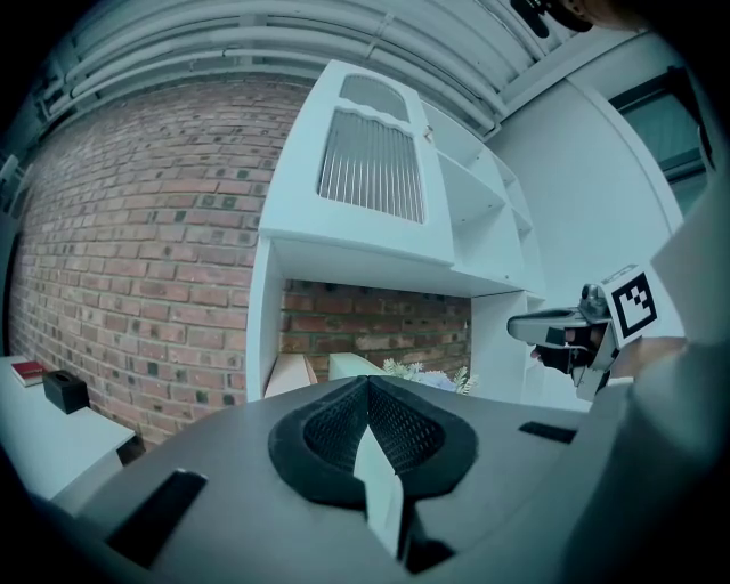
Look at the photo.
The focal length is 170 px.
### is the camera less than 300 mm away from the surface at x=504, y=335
No

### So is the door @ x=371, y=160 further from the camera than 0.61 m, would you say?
No

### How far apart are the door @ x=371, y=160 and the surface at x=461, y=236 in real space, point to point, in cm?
approx 59.2 cm

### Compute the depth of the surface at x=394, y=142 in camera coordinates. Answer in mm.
The surface at x=394, y=142 sits about 285 mm away.

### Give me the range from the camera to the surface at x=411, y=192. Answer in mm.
Close to 275 mm.

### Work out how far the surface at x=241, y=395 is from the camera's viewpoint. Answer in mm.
The surface at x=241, y=395 sits about 377 mm away.

